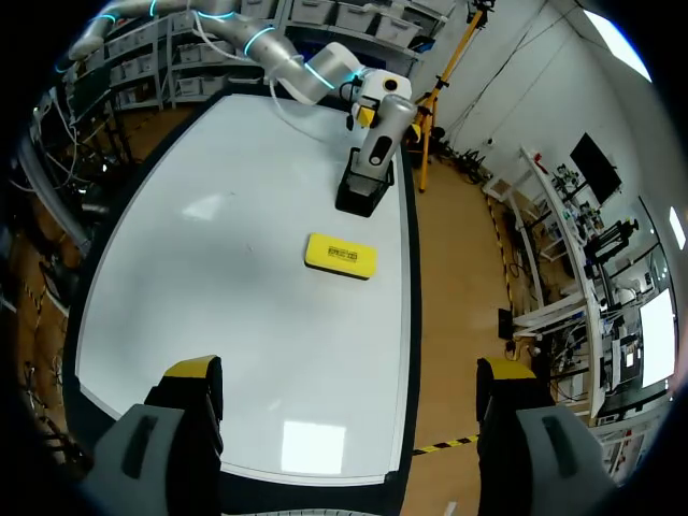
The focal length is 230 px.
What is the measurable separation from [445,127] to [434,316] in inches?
81.28

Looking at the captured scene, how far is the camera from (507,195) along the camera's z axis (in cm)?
204.5

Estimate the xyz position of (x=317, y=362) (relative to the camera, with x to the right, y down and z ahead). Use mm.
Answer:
(-44, 138, 292)

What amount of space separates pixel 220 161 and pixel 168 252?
0.225 meters

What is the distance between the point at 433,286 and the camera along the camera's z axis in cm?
138.5

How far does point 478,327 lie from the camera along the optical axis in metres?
1.358

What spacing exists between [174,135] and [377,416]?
2.481ft

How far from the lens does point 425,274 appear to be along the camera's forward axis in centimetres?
140.5

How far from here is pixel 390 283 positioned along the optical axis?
0.380 metres

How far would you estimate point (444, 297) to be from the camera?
4.519 ft

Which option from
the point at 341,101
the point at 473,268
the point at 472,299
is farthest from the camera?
the point at 473,268

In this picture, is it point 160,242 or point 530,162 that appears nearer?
point 160,242

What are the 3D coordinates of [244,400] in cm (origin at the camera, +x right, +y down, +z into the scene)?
(-14.0, 18.3, 23.8)

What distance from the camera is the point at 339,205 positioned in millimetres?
412

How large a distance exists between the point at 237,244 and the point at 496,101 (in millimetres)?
2775

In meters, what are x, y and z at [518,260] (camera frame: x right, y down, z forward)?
(1.723, -0.025, 1.843)

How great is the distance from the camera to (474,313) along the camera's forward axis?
1.397 metres

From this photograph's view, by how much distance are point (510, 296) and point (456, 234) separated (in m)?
0.741

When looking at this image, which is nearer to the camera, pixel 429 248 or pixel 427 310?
pixel 427 310

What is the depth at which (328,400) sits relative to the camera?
271 mm

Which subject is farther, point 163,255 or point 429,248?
point 429,248

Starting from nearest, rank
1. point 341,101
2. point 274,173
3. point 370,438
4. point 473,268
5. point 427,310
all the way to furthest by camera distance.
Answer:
point 370,438 → point 274,173 → point 341,101 → point 427,310 → point 473,268

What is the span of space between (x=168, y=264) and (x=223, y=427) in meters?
0.258
